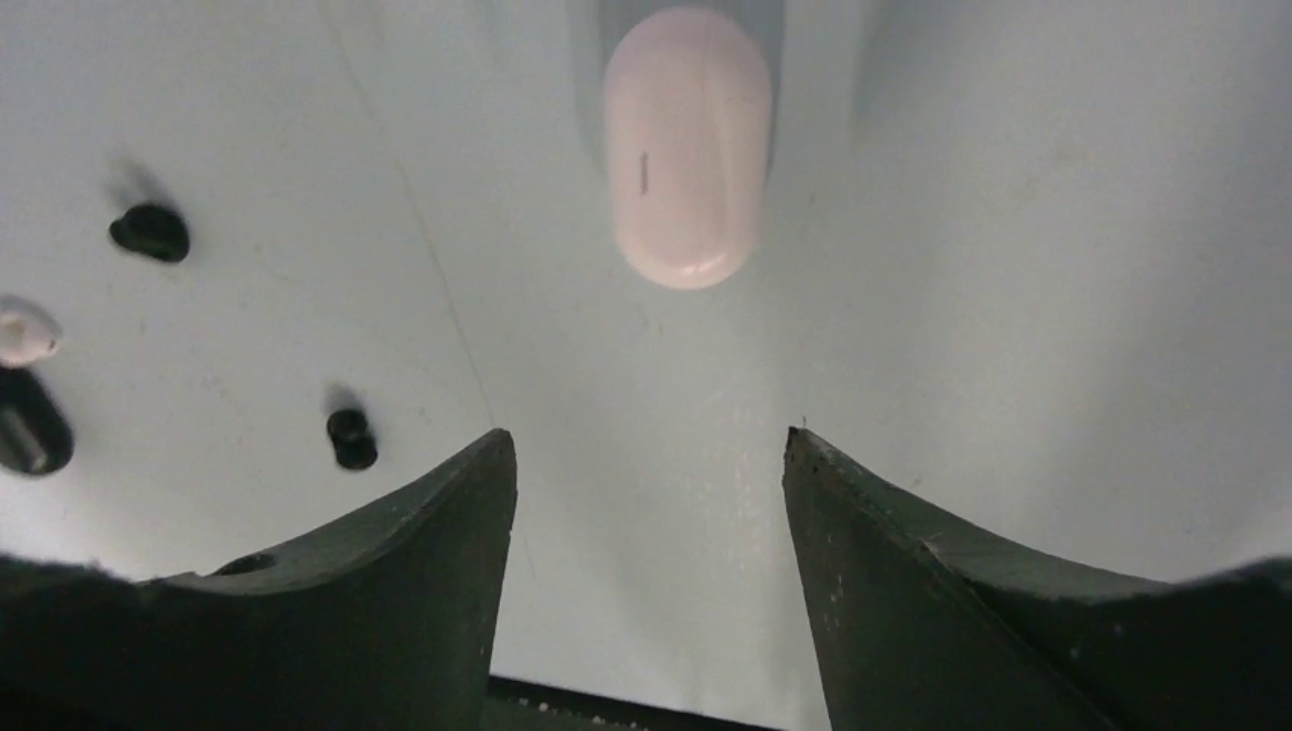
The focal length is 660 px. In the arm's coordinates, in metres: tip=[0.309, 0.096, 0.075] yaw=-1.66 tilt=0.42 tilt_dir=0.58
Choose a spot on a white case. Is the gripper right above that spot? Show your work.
White case: pixel (686, 145)
Spot straight below the gripper: (705, 318)
Gap right in the image: about -0.003 m
Gap up in the image: about 0.057 m
Image right, in the arm's axes = (cos(yaw), sin(yaw)) = (cos(-1.66), sin(-1.66)) = (-0.089, -0.996)
Image up, in the arm's axes = (-sin(yaw), cos(yaw)) = (0.996, -0.089)
Move = gap right * image right + gap up * image up = -0.003 * (-0.089, -0.996) + 0.057 * (0.996, -0.089) = (0.057, -0.002) m
Goal = tip + move = (0.309, 0.096) + (0.057, -0.002) = (0.366, 0.094) m
Distance to move = sqrt(0.057^2 + (-0.002)^2) = 0.057 m
Lined up (within 0.02 m)? 0.057 >= 0.02, so no
